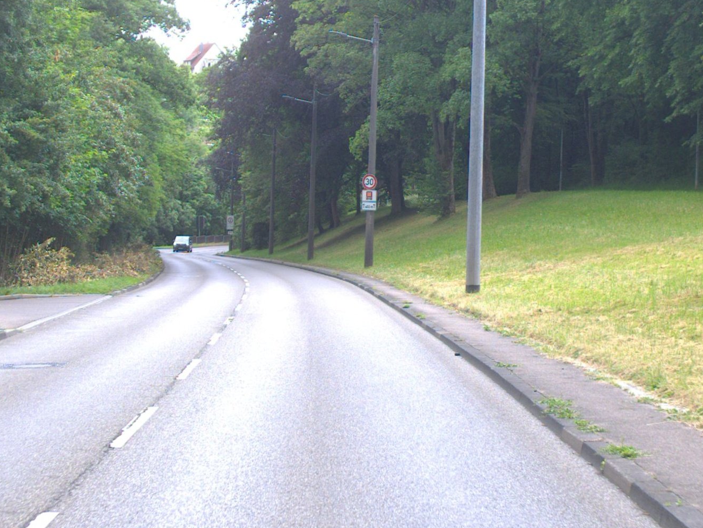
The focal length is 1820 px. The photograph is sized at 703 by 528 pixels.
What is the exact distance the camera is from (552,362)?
67.2ft

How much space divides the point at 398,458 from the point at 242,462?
1.10m

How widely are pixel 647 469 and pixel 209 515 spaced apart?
2.92 metres

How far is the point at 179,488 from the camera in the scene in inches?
439

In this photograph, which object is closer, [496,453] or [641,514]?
[641,514]

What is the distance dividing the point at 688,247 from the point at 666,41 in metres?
33.4

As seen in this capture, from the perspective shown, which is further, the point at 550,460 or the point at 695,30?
the point at 695,30

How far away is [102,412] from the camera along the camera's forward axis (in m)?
15.7

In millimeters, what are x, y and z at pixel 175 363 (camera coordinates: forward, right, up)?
(21511, -2074, -1169)

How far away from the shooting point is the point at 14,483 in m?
11.3

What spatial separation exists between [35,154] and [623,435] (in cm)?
3461

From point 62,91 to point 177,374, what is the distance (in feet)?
97.3

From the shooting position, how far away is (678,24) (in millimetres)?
74291

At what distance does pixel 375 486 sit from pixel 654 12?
60380 millimetres

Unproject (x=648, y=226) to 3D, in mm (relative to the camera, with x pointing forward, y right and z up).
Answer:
(53205, 8698, 1103)

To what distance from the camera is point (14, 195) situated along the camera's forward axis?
1801 inches

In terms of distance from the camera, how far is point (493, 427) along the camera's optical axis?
14629 mm

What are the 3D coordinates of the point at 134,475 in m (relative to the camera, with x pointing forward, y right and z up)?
(11.68, -1.39, -1.35)

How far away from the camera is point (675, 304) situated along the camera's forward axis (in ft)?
91.8

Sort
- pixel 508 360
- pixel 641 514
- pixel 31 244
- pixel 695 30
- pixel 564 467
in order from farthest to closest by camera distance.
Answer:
1. pixel 695 30
2. pixel 31 244
3. pixel 508 360
4. pixel 564 467
5. pixel 641 514

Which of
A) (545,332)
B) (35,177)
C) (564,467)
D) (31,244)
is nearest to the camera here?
(564,467)

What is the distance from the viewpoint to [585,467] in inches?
481

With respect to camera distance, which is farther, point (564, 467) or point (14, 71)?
point (14, 71)
